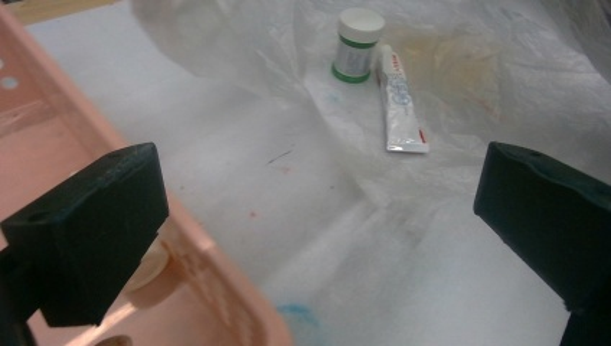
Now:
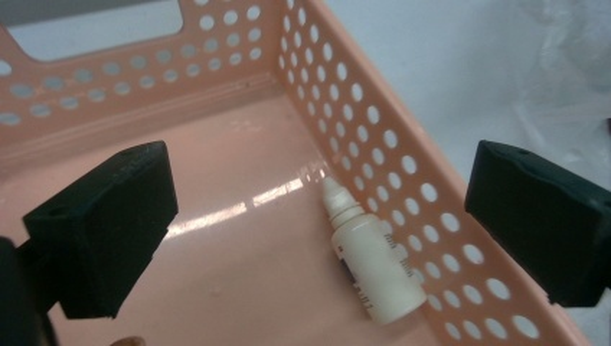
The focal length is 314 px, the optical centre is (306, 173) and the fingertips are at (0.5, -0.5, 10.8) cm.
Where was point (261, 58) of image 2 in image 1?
[23, 88]
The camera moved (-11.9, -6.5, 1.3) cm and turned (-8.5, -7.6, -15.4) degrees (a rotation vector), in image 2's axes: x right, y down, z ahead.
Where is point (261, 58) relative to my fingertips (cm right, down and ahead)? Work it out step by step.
Same point in image 1: (23, 88)
Lens distortion: small
Without the rotation = (23, 88) rotated by (8.5, 7.6, 15.4) degrees = (111, -19)
Shift in x = 111 - 261 = -150 px
Pixels from centre = 111 - 306 = -195 px
Depth = (focal length · move right - pixels from centre · move ahead) / shift = (314 · (-11.9) - (-195) · 1.3) / (-150) = (-3736.6 - (-253.5)) / (-150) = -3483.1 / (-150) = 23.2 cm
Right of the camera = (x - centre x) · depth / focal length = (261 - 306) · 23.2 / 314 = -3.3 cm
Down from the camera = (y - centre y) · depth / focal length = (58 - 173) · 23.2 / 314 = -8.5 cm
From the fingertips = (right, down, depth) - fingertips = (-3.3, -8.5, 23.2) - (0.5, -0.5, 10.8) = (-3.8, -8.0, 12.4) cm
Between the fingers? no
